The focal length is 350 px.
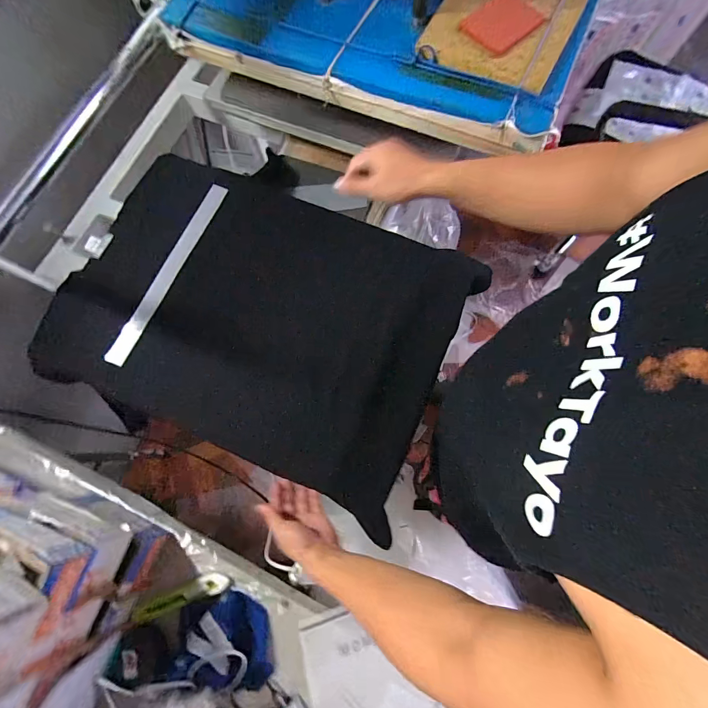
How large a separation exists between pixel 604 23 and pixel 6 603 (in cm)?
182.3

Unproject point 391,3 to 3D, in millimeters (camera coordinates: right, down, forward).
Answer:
(54, -502, 504)

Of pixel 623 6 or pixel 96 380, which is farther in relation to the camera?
pixel 623 6

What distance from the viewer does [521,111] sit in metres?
0.467

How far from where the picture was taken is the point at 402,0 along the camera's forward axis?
1.608 ft

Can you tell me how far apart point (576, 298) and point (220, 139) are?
1.207 metres

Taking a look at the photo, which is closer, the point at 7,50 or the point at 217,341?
the point at 217,341

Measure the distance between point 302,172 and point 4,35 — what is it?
662 mm

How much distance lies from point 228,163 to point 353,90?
0.858 meters

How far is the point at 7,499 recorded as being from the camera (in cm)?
48.2

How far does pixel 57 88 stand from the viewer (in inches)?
32.89

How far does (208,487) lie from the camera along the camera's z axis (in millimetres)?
1350

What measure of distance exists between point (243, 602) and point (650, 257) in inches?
26.54

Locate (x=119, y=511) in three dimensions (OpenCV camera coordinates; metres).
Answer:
(-0.383, 0.257, 0.574)

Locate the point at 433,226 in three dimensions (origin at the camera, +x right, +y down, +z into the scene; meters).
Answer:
(0.247, -0.399, 1.101)

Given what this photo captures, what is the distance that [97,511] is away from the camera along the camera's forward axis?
0.535 metres

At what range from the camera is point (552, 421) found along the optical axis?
0.240m

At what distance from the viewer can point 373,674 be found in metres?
0.534

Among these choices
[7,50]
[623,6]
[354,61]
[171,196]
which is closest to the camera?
[354,61]

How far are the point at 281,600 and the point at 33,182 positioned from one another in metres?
0.784

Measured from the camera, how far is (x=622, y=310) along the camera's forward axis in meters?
0.229

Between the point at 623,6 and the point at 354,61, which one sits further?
the point at 623,6

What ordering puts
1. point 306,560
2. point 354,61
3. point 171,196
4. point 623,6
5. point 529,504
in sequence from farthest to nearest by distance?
point 623,6 → point 171,196 → point 354,61 → point 306,560 → point 529,504
